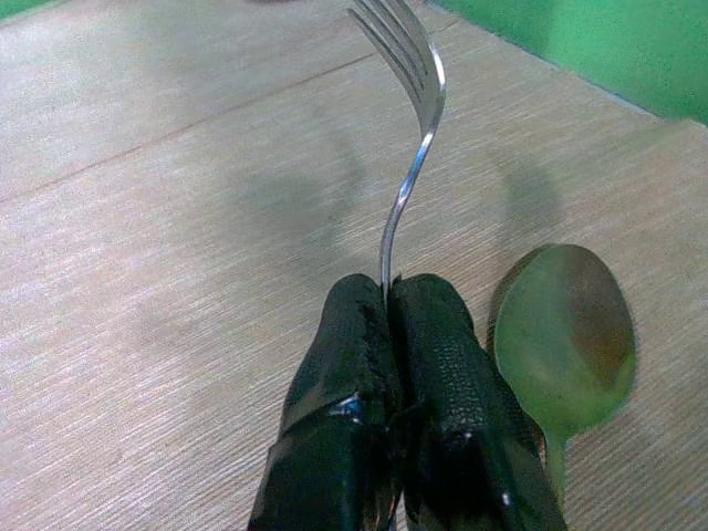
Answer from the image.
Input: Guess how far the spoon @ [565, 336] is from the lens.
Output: It's 13.6 cm away.
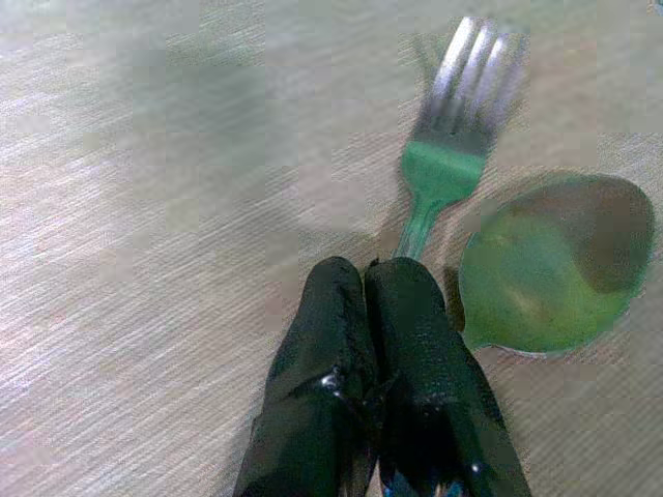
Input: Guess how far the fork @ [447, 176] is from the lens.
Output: It's 11.8 cm away.
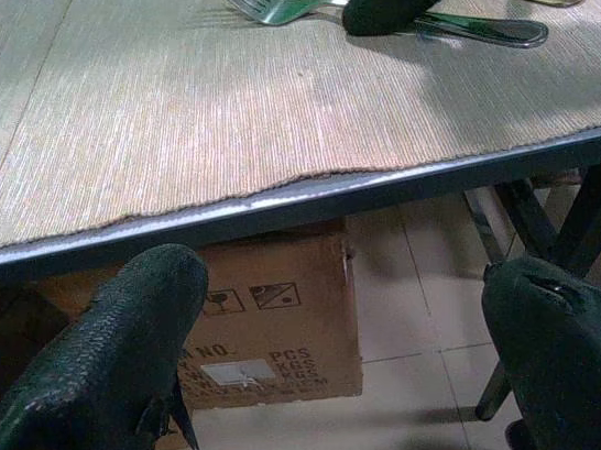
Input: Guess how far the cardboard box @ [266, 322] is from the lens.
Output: It's 51.4 cm away.
